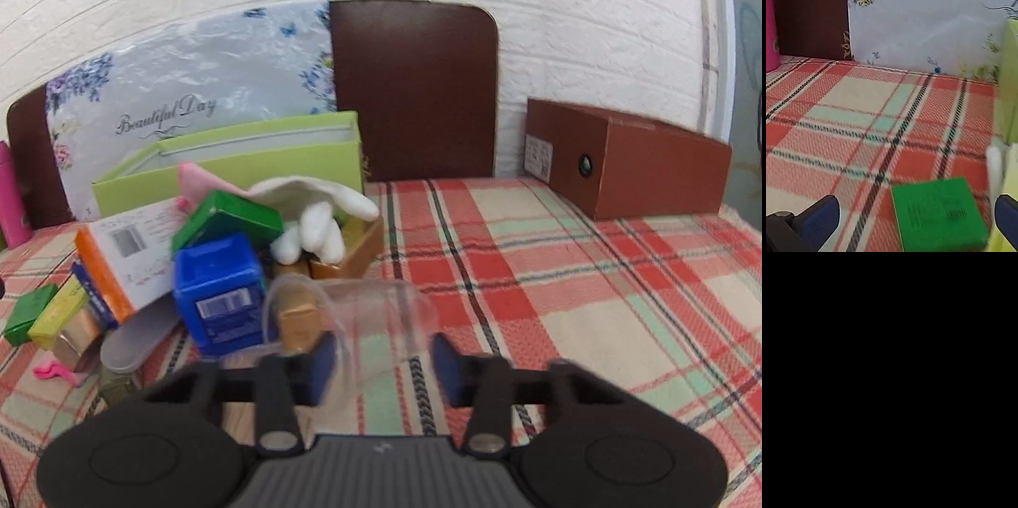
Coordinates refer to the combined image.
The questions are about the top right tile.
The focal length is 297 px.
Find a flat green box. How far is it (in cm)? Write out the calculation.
Location: (938, 221)
Edges: (896, 225), (979, 211)
Span in pixels = √((979 - 896)² + (225 - 211)²) = 84 px
True span ≈ 6.0 cm
Depth = focal length × true span / span in pixels = 297 × 6.0 / 84 = 21.2 cm
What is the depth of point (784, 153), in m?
0.26
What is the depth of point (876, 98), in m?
0.35
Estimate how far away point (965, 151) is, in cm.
28.3
